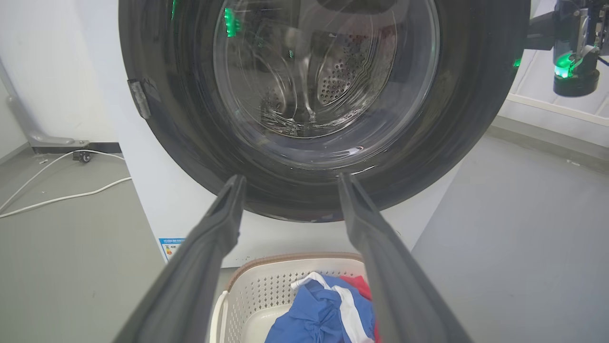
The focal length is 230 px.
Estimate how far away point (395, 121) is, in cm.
38.9
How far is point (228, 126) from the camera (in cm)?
35.2
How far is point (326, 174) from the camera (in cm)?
39.6
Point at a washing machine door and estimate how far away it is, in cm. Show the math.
Position in the image: (476, 119)
Opposite edges: (139, 111), (498, 111)
Span in the image = 498 - 139 = 359 px
Real span ≈ 47.9 cm
Depth = focal length · real span / span in the image = 230 · 47.9 / 359 = 30.7 cm
